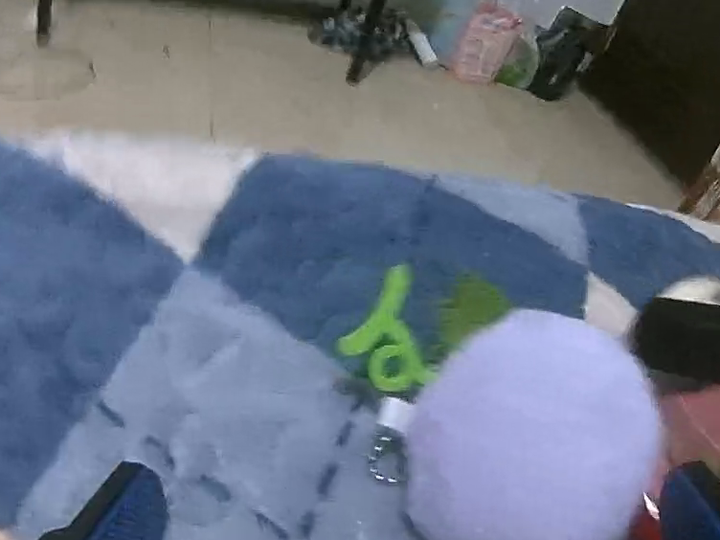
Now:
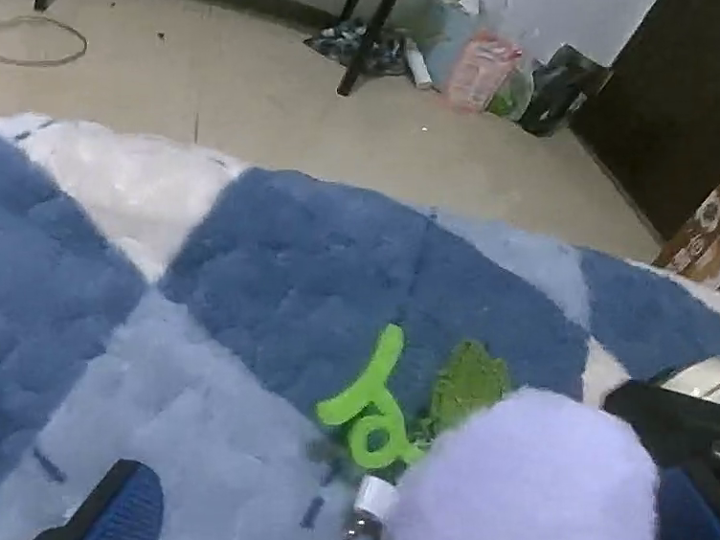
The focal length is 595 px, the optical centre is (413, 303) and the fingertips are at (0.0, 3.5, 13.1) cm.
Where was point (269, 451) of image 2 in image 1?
[302, 387]
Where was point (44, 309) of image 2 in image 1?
[97, 289]
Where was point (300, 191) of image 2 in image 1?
[307, 170]
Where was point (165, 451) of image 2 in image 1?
[211, 396]
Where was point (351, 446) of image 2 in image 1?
[371, 374]
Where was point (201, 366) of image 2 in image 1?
[237, 323]
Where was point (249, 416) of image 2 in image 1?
[283, 361]
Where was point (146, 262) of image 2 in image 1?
[181, 244]
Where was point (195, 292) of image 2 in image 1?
[227, 265]
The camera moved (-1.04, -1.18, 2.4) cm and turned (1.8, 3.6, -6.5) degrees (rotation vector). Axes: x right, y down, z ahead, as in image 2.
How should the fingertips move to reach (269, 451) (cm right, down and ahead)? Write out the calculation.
In image 1: (302, 387)
Lens distortion: too large to triangulate
Estimated depth ≈ 14.1 cm
Right of the camera ≈ -3.6 cm
Down from the camera ≈ 3.7 cm
Offset = (right, down, depth) - fingertips = (-3.6, 3.7, 14.1) - (0.0, 3.5, 13.1) = (-3.6, 0.2, 1.0) cm
If I closed now, would that point be between the fingertips? maybe
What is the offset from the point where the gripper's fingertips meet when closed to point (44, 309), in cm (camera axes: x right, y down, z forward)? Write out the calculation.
In image 1: (97, 289)
Lens distortion: too large to triangulate
Estimated depth ≈ 13.0 cm
Right of the camera ≈ -9.4 cm
Down from the camera ≈ 0.2 cm
Offset = (right, down, depth) - fingertips = (-9.4, 0.2, 13.0) - (0.0, 3.5, 13.1) = (-9.4, -3.3, -0.1) cm
If I closed now, would that point be between the fingertips? no
